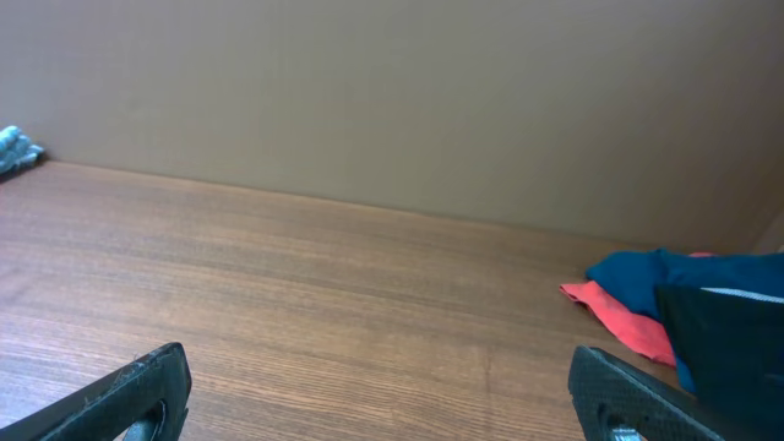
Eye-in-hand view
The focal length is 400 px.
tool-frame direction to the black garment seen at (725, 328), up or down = Down.
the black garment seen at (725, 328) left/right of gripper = Right.
